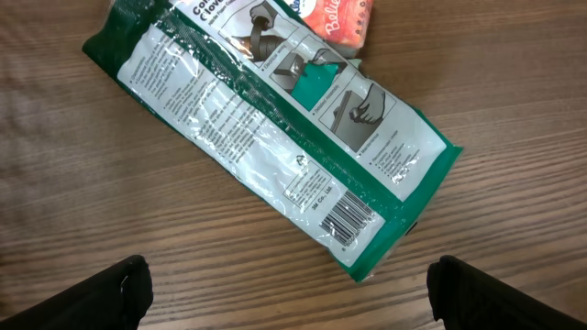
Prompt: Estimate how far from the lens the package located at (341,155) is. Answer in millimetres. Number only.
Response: 225

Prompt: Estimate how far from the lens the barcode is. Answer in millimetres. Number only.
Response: 232

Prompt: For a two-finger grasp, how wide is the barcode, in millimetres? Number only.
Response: 36

